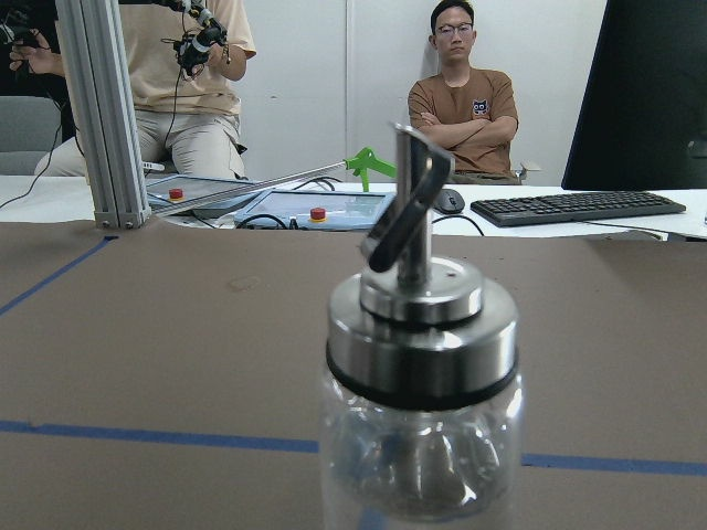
nearer item, the surface at column 317, row 303 vs the surface at column 351, row 22 - the surface at column 317, row 303
the surface at column 513, row 209 distance from viewpoint - 1.073 m
the surface at column 372, row 275/the surface at column 1, row 321 farther from lens - the surface at column 1, row 321
distance camera to the surface at column 587, row 423 - 0.338 m
